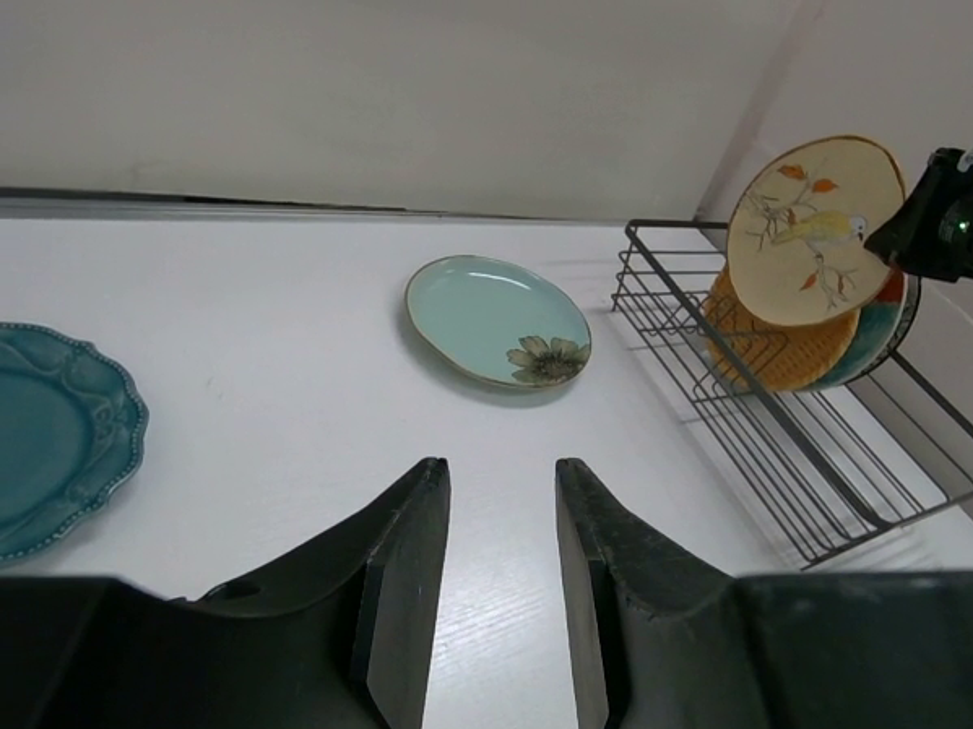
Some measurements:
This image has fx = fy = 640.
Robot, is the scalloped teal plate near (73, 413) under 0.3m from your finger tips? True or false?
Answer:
False
